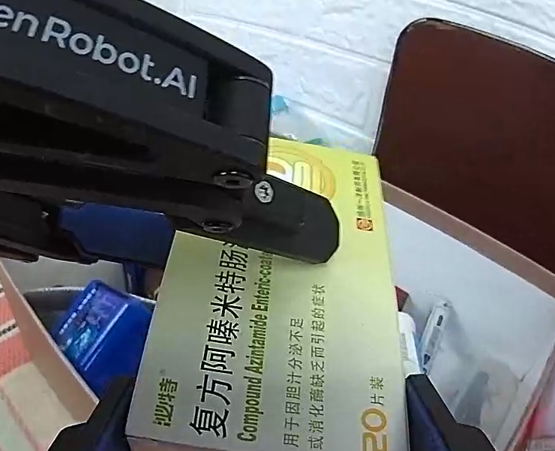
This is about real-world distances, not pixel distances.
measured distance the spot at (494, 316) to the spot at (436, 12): 10.2 inches
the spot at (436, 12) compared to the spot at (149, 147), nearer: the spot at (149, 147)
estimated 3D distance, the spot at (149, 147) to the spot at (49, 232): 3.1 inches
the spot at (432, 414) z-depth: 3.7 inches
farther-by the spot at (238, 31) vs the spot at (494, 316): 8.0 inches
